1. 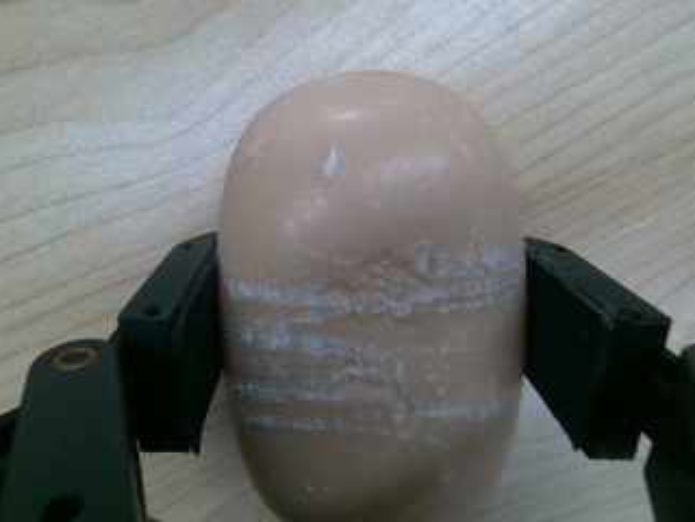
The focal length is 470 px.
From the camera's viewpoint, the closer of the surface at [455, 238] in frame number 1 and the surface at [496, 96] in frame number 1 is the surface at [455, 238] in frame number 1.
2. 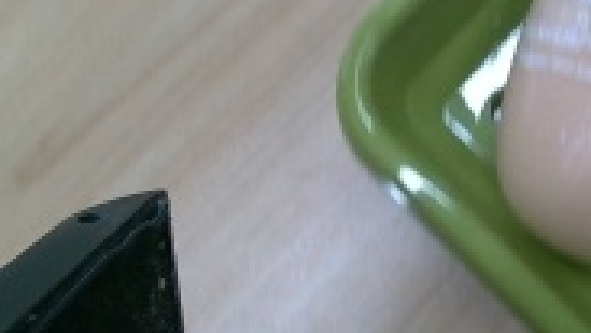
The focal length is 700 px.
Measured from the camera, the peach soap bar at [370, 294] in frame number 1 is 6.9 cm away.
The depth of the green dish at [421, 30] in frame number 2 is 14.9 cm.
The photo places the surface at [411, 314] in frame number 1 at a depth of 7.0 cm.
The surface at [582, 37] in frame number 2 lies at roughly 12.2 cm from the camera.
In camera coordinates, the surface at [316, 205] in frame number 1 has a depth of 6.9 cm.
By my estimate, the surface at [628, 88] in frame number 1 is 10.4 cm from the camera.
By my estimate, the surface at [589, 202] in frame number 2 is 12.0 cm from the camera.
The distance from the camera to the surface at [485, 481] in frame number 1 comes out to 8.0 cm.
